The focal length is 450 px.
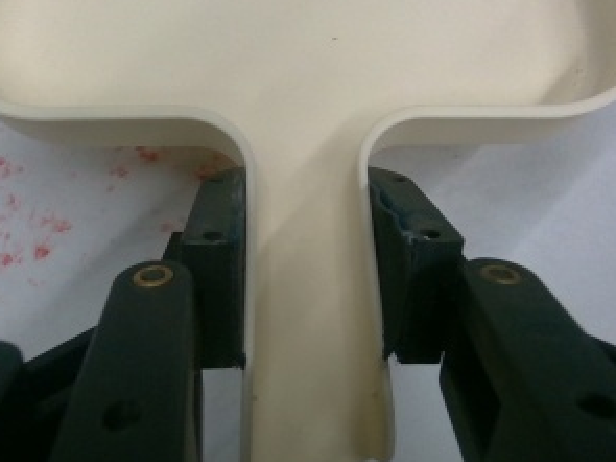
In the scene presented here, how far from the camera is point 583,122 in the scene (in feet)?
0.495

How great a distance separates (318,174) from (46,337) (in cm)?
9.0

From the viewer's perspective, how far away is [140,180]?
132 mm

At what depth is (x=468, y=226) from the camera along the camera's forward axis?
0.143m

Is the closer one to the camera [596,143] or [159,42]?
[159,42]

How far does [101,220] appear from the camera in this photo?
12.9 centimetres

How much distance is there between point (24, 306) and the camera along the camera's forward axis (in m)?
0.124

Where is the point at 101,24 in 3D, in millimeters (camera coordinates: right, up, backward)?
(-53, 53, -113)

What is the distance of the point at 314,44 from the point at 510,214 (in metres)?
0.080

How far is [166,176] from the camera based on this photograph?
5.22 inches

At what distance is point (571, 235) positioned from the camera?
14.7 centimetres

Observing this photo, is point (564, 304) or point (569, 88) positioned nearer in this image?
point (569, 88)

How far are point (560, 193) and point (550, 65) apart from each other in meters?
0.045

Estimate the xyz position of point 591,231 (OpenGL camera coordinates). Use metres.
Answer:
(0.089, 0.000, -0.148)

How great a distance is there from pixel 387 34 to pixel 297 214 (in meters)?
0.055

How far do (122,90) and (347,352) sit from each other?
0.083m

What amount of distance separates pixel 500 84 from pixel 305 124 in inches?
2.01

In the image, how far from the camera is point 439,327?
73mm

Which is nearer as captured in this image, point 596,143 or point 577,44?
point 577,44

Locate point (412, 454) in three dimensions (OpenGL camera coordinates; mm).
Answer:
(31, -66, -134)

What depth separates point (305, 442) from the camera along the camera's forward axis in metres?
0.092
